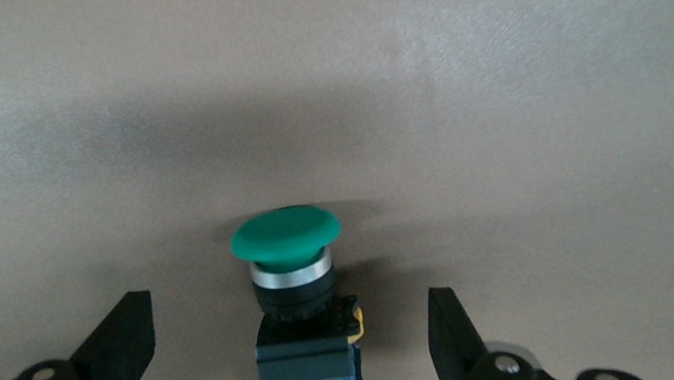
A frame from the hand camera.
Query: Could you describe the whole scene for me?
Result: A green mushroom-shaped push button with a silver collar and a dark body sits in front of a plain greyish-beige surface. Two black gripper fingers reach in from the bottom edge, one on either side of it. Soft shadows fall across the otherwise empty background.
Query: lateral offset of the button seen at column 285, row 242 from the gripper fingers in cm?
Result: left 0.2 centimetres
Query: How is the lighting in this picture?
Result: Rather dim, with soft shadows
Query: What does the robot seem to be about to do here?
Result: Press or grasp a push button
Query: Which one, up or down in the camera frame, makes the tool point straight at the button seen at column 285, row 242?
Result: up
